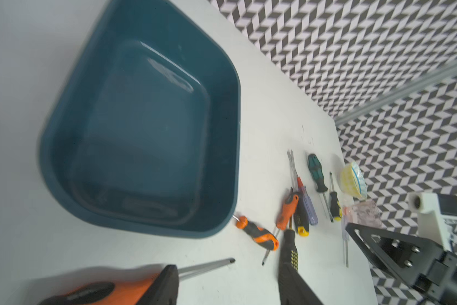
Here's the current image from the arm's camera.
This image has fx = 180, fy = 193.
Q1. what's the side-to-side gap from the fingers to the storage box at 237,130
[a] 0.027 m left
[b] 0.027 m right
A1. b

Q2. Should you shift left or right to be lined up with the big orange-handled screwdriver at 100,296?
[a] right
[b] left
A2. b

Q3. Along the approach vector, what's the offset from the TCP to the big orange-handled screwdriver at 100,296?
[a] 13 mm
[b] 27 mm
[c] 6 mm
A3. b

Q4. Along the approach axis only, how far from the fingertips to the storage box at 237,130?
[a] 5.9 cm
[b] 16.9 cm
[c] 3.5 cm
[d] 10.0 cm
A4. b

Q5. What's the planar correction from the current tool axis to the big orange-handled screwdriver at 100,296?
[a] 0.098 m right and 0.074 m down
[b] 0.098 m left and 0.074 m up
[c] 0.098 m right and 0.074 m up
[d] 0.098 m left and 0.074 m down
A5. d

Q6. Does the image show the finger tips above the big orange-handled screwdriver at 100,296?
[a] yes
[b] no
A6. a

